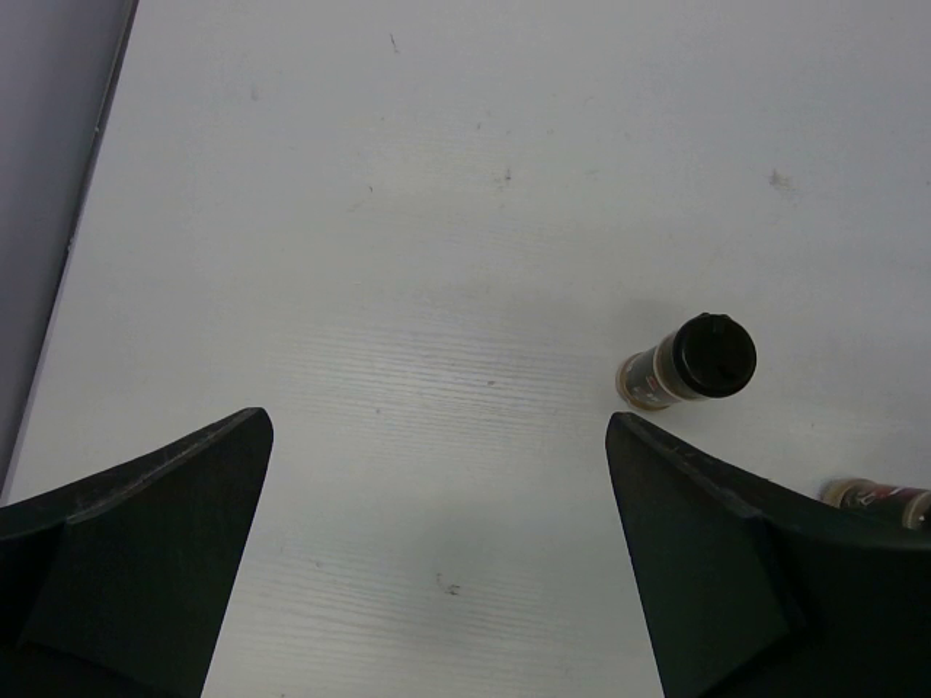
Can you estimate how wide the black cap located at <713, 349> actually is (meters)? About 0.040 m across.
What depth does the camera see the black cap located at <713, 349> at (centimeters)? Its depth is about 27.0 cm.
